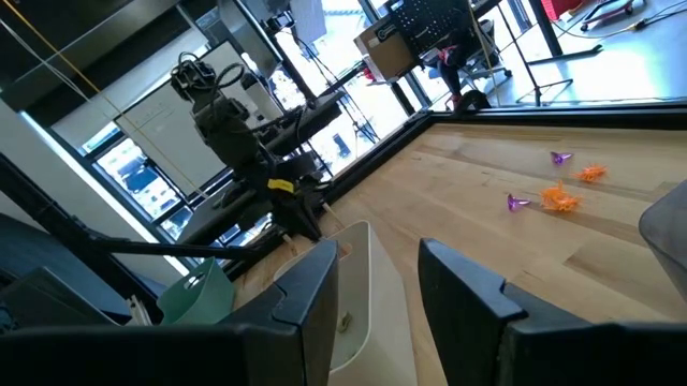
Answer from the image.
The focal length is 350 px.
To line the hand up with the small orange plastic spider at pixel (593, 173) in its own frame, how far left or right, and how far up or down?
right: 23.6cm; down: 4.8cm
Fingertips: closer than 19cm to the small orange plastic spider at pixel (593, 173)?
no
